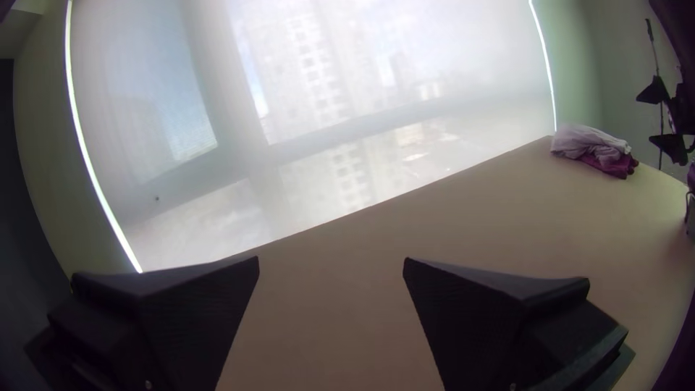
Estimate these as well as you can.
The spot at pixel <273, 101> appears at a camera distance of 62.7 cm.
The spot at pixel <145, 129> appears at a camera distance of 57.1 cm.
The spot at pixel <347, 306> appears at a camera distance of 32.7 cm.
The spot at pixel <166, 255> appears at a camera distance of 70.0 cm.
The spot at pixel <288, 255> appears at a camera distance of 49.9 cm.
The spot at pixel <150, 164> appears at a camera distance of 60.4 cm.
